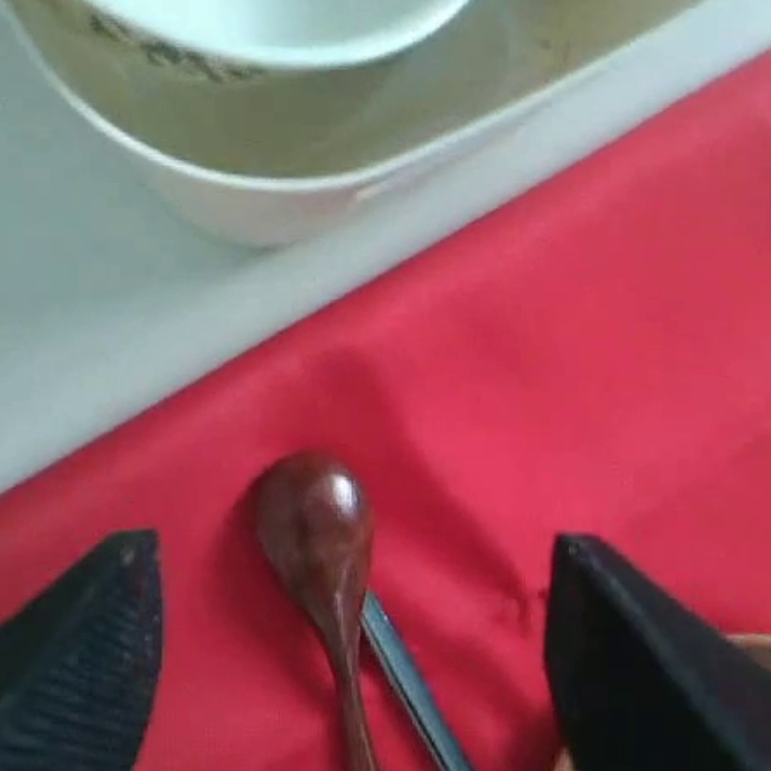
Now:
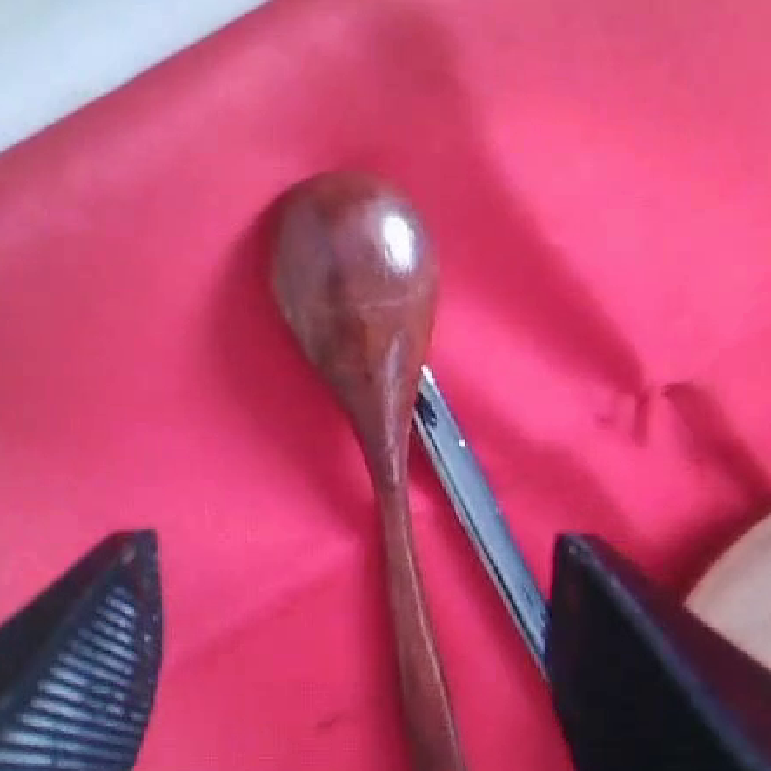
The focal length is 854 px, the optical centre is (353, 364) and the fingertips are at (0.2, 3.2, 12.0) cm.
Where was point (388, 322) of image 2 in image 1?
[340, 555]
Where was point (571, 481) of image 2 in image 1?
[478, 666]
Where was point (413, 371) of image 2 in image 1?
[359, 590]
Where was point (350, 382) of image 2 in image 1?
[315, 600]
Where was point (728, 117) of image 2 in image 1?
[565, 403]
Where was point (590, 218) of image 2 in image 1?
[478, 477]
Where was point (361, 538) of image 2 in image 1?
[325, 718]
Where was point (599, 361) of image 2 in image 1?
[492, 576]
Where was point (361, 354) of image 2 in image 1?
[321, 579]
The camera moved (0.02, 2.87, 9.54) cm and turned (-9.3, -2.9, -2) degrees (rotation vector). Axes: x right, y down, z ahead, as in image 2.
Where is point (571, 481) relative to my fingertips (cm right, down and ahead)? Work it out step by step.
In image 1: (478, 666)
Lens distortion: small
With the camera's turn undone = (478, 666) rotated by (9.3, 2.9, 2) degrees = (508, 524)
Disparity in x = 508 - 571 = -63 px
Pixels from centre = 508 - 353 = 155 px
Depth = (focal length * move right - pixels from centre * move ahead) / disparity = (854 * 0.02 - 155 * 9.54) / (-63) = (17.08 - 1478.7) / (-63) = -1461.62 / (-63) = 23.2 cm
Right of the camera = (x - centre x) * depth / focal length = (571 - 353) * 23.2 / 854 = 5.9 cm
Down from the camera = (y - centre y) * depth / focal length = (481 - 364) * 23.2 / 854 = 3.2 cm
From the fingertips = (right, down, depth) - fingertips = (5.9, 3.2, 23.2) - (0.2, 3.2, 12.0) = (5.7, 0.0, 11.2) cm
Would the fingertips close on that exact spot? no
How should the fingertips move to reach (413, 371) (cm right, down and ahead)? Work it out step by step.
In image 1: (359, 590)
Lens distortion: small
With the camera's turn undone = (359, 590) rotated by (9.3, 2.9, 2) degrees = (396, 448)
Disparity in y = 448 - 371 = 77 px
Pixels from centre = 448 - 364 = 84 px
Depth = (focal length * move down - pixels from centre * move ahead) / disparity = (854 * 2.87 - 84 * 9.54) / 77 = (2450.98 - 801.36) / 77 = 1649.62 / 77 = 21.4 cm
Right of the camera = (x - centre x) * depth / focal length = (413 - 353) * 21.4 / 854 = 1.5 cm
Down from the camera = (y - centre y) * depth / focal length = (371 - 364) * 21.4 / 854 = 0.2 cm
From the fingertips = (right, down, depth) - fingertips = (1.5, 0.2, 21.4) - (0.2, 3.2, 12.0) = (1.3, -3.0, 9.4) cm
Would the fingertips close on that exact spot? no
